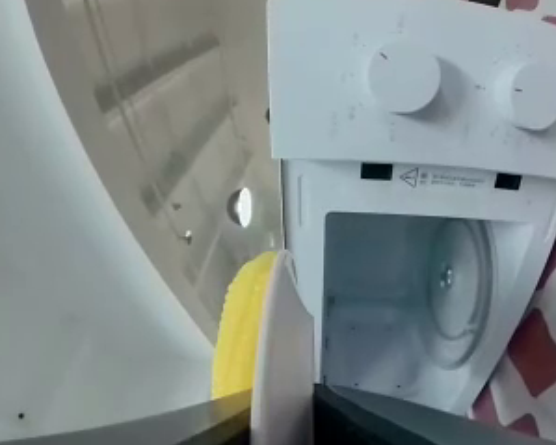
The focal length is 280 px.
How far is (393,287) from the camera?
1.690ft

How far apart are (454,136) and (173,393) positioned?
11.998 ft

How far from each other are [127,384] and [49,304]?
1.356 meters

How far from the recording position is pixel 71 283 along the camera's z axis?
7.216ft

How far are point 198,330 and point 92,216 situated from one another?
1.413 meters

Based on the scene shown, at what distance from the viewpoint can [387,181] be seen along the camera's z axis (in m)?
0.188

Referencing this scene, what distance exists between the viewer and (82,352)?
244.7 centimetres

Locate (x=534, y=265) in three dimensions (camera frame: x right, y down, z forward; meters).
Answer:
(0.229, 0.035, 0.190)

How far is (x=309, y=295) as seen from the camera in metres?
0.238

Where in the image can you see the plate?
(279,414)

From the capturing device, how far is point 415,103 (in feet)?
0.416

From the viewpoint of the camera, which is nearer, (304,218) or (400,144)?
(400,144)

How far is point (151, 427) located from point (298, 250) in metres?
0.172

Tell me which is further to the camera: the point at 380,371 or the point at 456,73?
the point at 380,371

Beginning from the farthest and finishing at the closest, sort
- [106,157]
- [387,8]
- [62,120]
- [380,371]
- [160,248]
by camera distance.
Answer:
[160,248] → [106,157] → [62,120] → [380,371] → [387,8]

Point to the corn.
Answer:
(237, 321)

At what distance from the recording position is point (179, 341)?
2.723m

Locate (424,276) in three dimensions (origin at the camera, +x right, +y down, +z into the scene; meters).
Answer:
(0.258, 0.093, 0.445)

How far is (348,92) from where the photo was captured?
142mm
